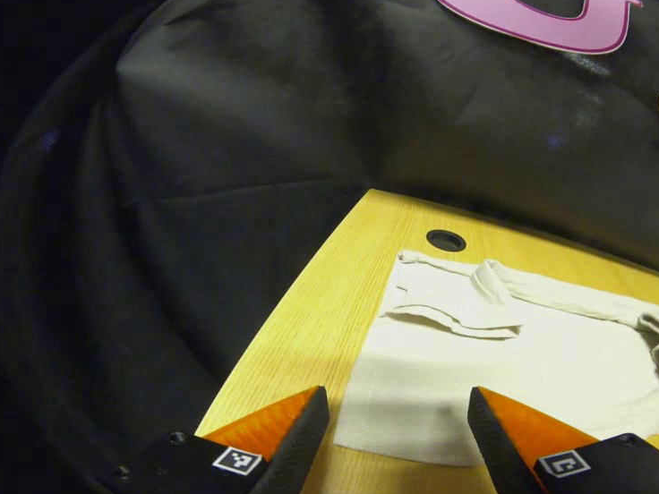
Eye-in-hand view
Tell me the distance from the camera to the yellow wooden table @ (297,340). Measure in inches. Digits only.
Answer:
9
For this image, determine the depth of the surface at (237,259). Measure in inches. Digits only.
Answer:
17
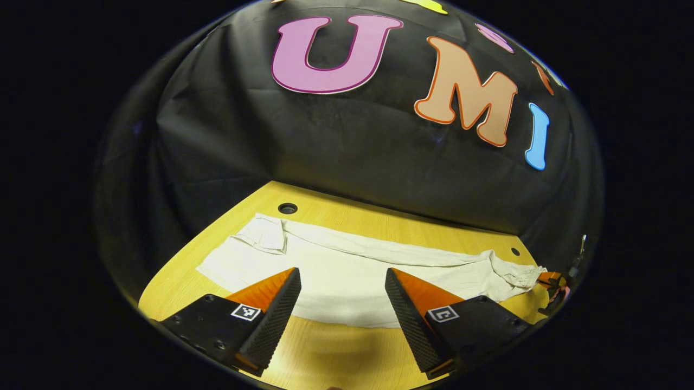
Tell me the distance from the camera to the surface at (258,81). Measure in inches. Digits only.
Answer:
12
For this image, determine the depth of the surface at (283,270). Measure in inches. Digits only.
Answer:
11
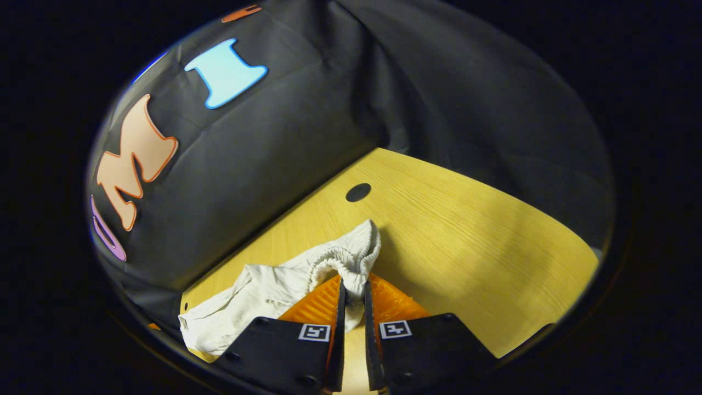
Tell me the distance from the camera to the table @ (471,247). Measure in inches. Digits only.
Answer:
6
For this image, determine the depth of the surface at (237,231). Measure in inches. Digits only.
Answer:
15
